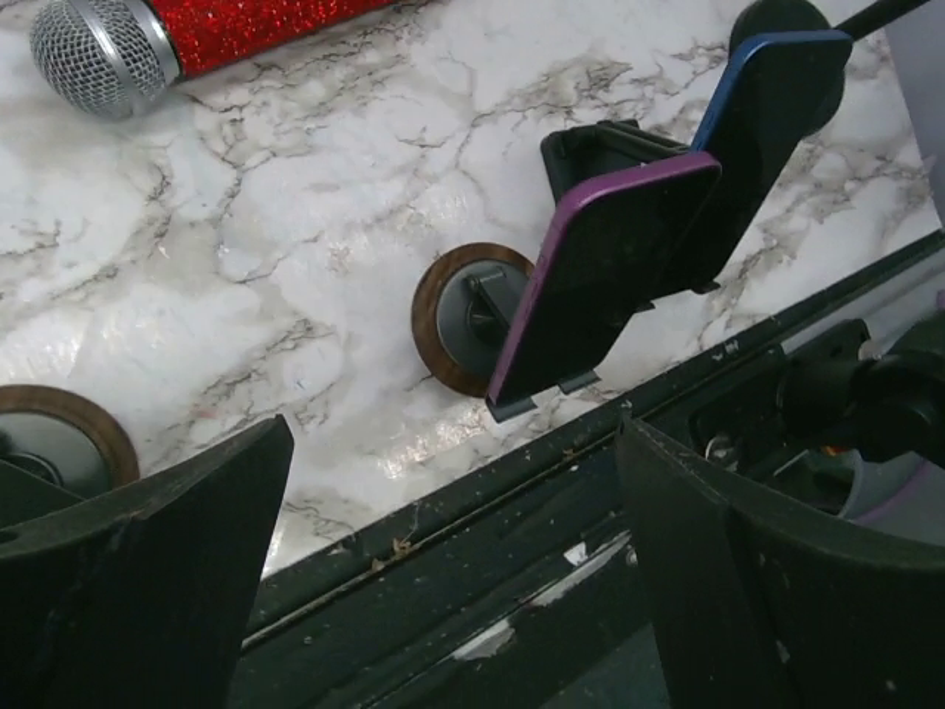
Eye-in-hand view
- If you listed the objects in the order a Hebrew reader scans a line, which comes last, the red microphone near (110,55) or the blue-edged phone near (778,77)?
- The red microphone.
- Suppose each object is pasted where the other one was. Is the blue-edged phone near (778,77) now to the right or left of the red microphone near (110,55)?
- Left.
